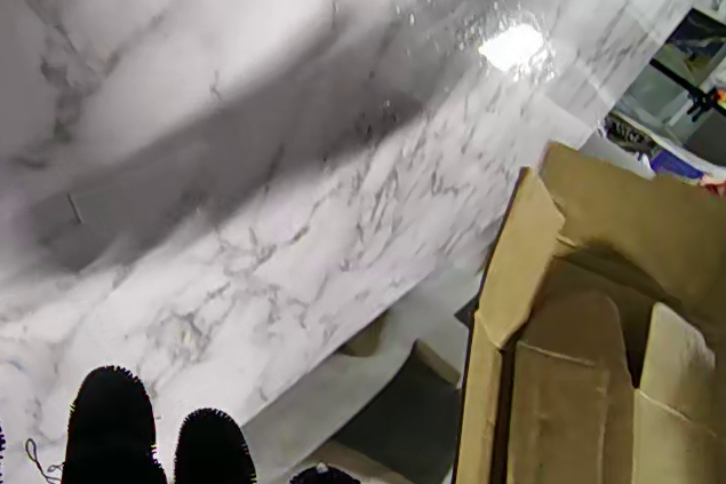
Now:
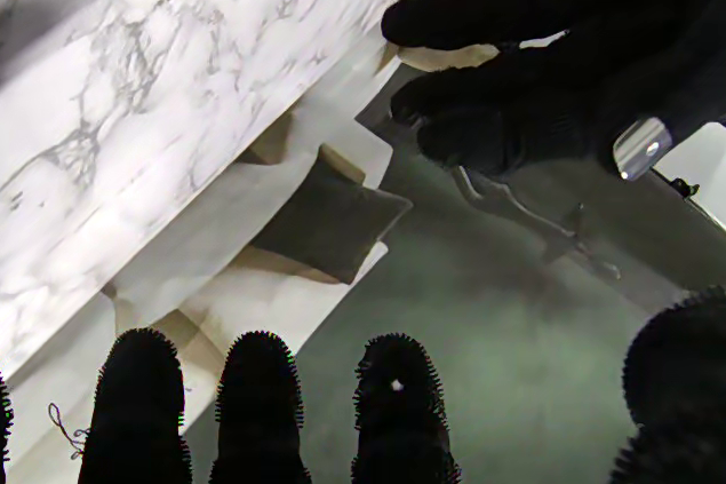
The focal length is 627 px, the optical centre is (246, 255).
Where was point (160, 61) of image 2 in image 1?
[216, 328]
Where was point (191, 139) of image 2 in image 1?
[256, 367]
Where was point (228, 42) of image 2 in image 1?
[287, 300]
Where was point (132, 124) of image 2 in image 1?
[189, 372]
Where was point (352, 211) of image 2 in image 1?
[439, 411]
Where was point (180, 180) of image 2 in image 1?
[248, 396]
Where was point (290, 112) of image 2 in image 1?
[387, 305]
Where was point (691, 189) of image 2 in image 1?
out of view
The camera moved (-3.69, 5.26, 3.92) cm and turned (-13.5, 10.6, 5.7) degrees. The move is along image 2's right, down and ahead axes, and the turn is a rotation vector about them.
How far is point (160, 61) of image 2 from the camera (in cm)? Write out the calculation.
Match in image 1: (216, 328)
Lens distortion: small
With the camera's turn undone = (216, 328) rotated by (13.5, -10.6, -5.7) degrees = (97, 188)
Disparity in y = 188 − 61 = 127 px
Pixels from centre = 188 − 255 = -67 px
Depth = (focal length × move down − pixels from centre × move ahead) / disparity = (627 × 5.26 − (-67) × 3.92) / 127 = (3298.02 − (-262.64)) / 127 = 3560.66 / 127 = 28.0 cm
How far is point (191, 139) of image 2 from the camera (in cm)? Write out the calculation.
Match in image 1: (256, 367)
Lens distortion: small
With the camera's turn undone = (256, 367) rotated by (13.5, -10.6, -5.7) degrees = (143, 223)
Disparity in y = 223 − 139 = 84 px
Pixels from centre = 223 − 255 = -32 px
Depth = (focal length × move down − pixels from centre × move ahead) / disparity = (627 × 5.26 − (-32) × 3.92) / 84 = (3298.02 − (-125.44)) / 84 = 3423.46 / 84 = 40.8 cm
